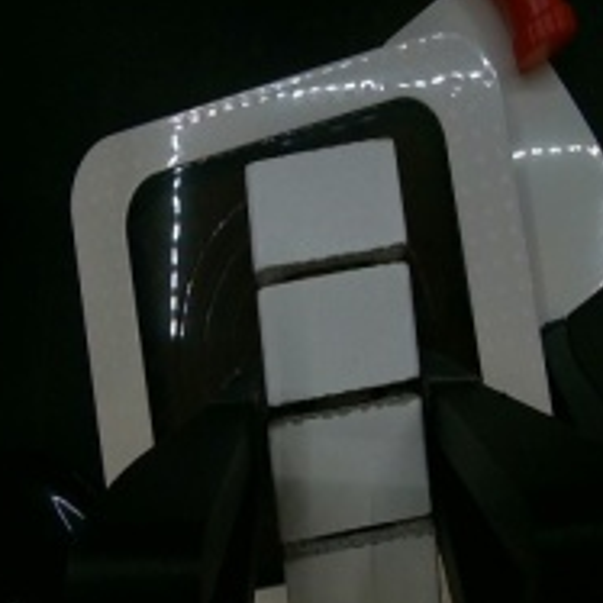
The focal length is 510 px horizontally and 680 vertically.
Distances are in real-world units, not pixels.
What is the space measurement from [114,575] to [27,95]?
22.4cm

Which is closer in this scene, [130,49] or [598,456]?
[598,456]

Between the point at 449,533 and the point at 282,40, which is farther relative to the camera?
the point at 282,40

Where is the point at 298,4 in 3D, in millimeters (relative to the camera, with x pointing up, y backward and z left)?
(97, -221, 1)

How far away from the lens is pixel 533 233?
20.3cm

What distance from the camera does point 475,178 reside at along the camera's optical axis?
182 millimetres

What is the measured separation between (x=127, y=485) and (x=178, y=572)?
0.019m

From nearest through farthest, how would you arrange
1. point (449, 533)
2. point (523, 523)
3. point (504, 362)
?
point (523, 523) < point (449, 533) < point (504, 362)

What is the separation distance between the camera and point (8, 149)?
0.791ft

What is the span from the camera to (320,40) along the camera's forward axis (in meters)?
0.219

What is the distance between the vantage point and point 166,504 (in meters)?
0.079

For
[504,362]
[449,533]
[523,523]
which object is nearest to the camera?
[523,523]

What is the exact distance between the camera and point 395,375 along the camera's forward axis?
111 millimetres

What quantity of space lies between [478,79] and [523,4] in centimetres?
3.3

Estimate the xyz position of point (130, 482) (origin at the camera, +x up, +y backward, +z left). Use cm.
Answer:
(-2.3, -8.5, 2.9)

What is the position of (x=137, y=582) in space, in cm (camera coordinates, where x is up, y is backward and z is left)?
(-2.9, -7.0, 2.3)

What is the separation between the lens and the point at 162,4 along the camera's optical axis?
233 mm

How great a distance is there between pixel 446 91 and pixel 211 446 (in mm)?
137

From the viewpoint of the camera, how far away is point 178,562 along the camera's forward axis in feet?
0.233

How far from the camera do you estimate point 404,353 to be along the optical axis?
11.2 centimetres

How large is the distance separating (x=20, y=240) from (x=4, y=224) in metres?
0.010

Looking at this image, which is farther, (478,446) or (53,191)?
(53,191)

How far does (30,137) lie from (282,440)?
0.640 feet
